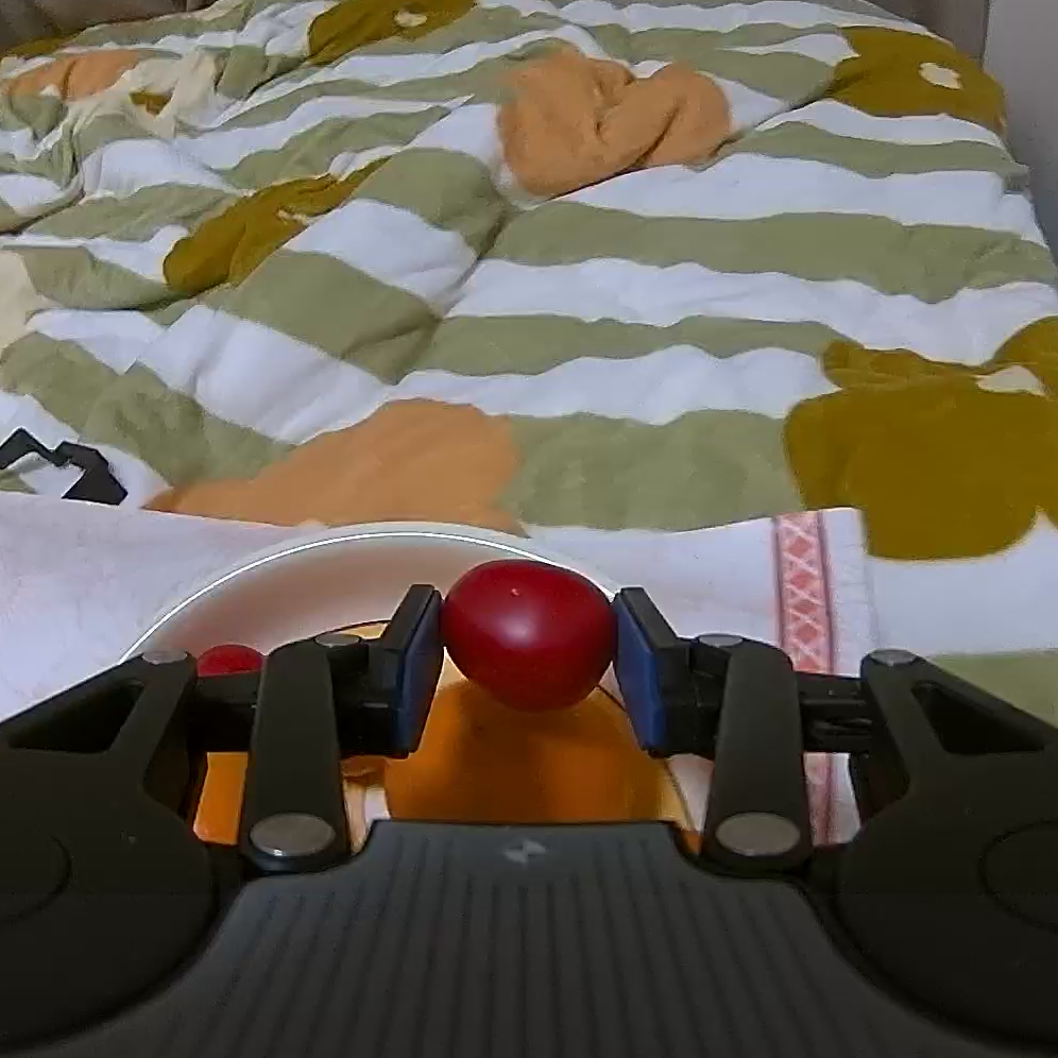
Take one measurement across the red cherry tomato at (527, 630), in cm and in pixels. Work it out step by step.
Physical size ≈ 2.6 cm
Edges: (527, 561), (527, 709)
Size in pixels = 709 − 561 = 148 px
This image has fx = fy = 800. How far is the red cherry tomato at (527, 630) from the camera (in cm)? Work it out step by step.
Distance = focal length × physical size ÷ size in pixels = 800 × 2.6 ÷ 148 = 14.1 cm
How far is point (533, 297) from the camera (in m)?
0.606
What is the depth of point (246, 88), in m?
0.885
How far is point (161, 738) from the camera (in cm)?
7.3
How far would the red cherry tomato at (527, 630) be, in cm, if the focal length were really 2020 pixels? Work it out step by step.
Distance = focal length × physical size ÷ size in pixels = 2020 × 2.6 ÷ 148 = 35.5 cm
